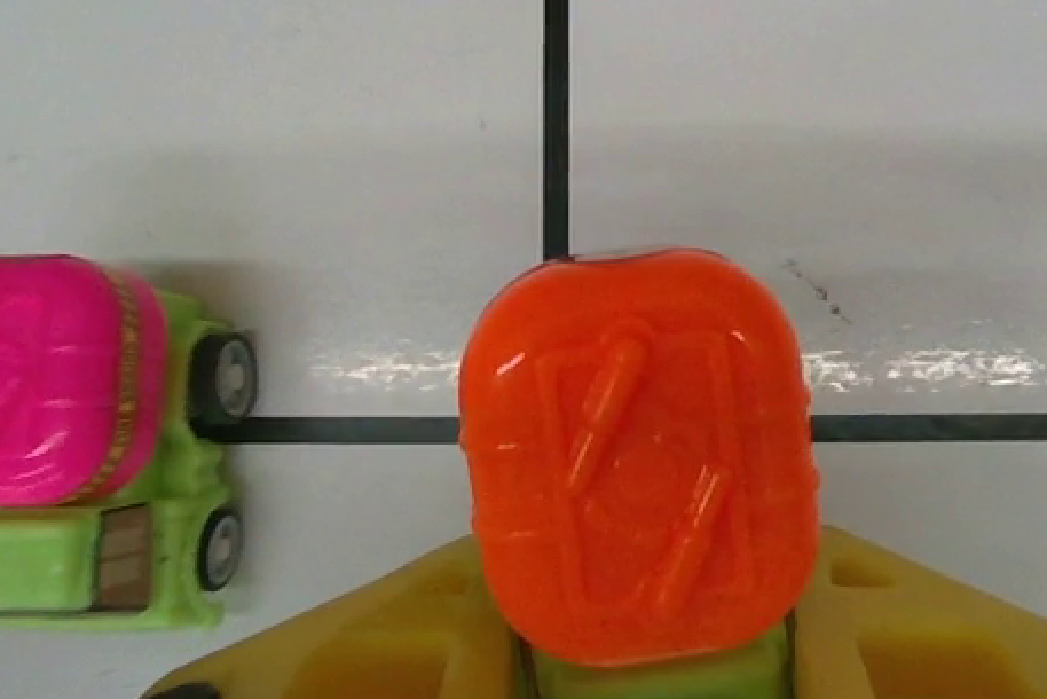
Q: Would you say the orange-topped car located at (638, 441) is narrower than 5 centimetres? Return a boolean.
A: True
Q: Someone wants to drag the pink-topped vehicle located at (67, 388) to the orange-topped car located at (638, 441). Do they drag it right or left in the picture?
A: Right
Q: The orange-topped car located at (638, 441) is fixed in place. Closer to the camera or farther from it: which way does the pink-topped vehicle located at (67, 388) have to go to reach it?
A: Closer
